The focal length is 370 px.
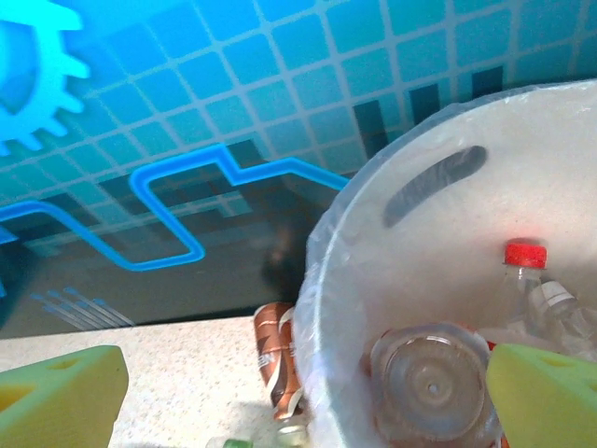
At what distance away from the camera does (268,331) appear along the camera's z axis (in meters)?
0.46

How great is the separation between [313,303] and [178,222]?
26.6cm

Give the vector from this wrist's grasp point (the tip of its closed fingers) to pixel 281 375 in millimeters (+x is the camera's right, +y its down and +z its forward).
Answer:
(-23, 140, 336)

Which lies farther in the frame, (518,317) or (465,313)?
(465,313)

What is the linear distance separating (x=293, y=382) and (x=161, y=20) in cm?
38.2

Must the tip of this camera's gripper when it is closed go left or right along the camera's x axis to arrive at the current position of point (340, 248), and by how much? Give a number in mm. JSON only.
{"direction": "right", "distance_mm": 21}

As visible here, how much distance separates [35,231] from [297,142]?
0.35 m

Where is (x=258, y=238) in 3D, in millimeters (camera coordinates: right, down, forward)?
(-47, 12, 416)

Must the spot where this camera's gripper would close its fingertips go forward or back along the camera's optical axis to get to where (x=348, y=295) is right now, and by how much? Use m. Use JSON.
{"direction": "forward", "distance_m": 0.109}

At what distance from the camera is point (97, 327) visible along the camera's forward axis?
0.64 metres

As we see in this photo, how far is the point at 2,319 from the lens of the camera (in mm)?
645

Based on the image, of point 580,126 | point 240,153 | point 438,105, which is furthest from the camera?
point 240,153

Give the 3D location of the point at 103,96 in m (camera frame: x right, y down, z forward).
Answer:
(-0.156, -0.104, 0.286)

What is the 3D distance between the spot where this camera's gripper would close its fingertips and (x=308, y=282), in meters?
0.10

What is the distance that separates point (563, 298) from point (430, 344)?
7.81 inches

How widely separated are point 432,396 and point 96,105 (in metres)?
0.32

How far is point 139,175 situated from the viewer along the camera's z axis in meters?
0.35

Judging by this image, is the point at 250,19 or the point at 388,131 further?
the point at 388,131

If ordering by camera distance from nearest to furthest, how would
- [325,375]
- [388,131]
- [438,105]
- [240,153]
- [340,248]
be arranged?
[325,375]
[340,248]
[438,105]
[388,131]
[240,153]

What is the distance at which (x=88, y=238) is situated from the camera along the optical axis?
0.44 m

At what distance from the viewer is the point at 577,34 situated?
0.23 meters

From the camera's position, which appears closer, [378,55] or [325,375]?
[325,375]

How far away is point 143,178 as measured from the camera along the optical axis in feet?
1.16

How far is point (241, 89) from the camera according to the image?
0.28 m

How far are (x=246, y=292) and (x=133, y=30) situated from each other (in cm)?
35.2

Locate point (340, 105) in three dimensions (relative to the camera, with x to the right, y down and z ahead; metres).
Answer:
(0.031, -0.094, 0.281)

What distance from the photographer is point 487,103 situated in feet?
0.73
